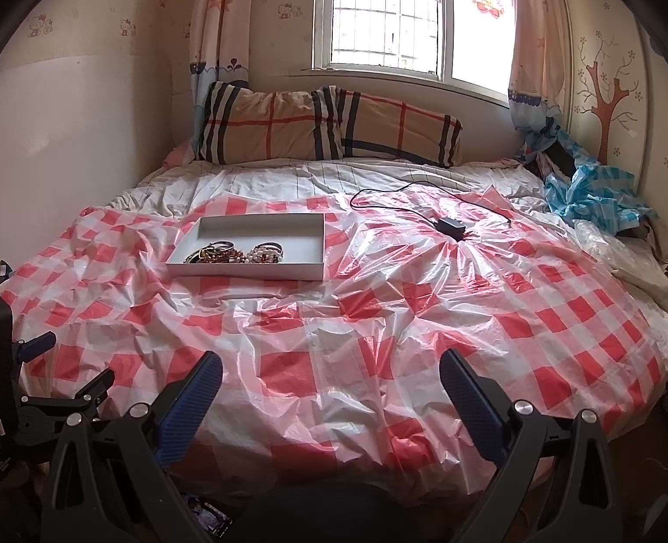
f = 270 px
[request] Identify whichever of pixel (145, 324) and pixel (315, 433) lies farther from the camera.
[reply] pixel (145, 324)
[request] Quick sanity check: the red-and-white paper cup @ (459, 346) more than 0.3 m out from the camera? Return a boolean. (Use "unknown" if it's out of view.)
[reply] unknown
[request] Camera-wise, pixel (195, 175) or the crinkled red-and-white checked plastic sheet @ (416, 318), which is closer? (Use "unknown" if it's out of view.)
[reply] crinkled red-and-white checked plastic sheet @ (416, 318)
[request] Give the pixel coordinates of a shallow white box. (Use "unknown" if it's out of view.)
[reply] (312, 239)
